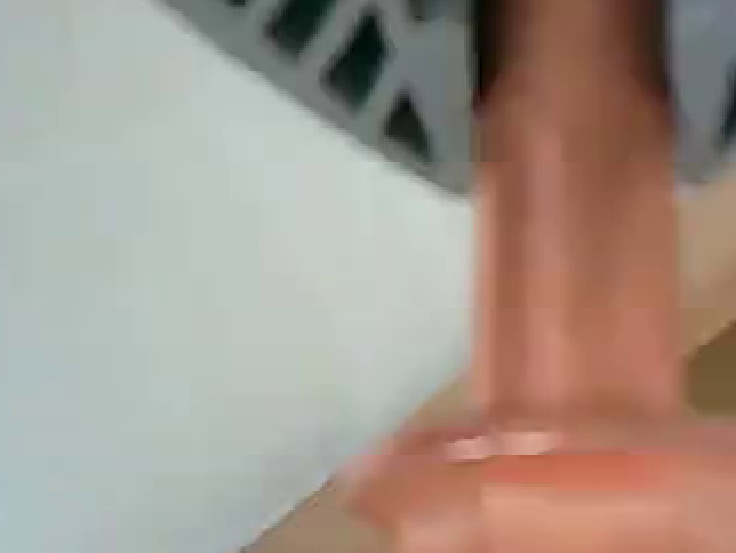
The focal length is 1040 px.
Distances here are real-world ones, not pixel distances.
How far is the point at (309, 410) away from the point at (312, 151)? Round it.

7 cm

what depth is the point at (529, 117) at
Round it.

9 cm

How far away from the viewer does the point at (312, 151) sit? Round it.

27 cm

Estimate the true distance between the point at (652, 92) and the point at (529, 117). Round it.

1 cm

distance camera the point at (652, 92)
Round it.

9 cm

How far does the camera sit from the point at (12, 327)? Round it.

26 cm

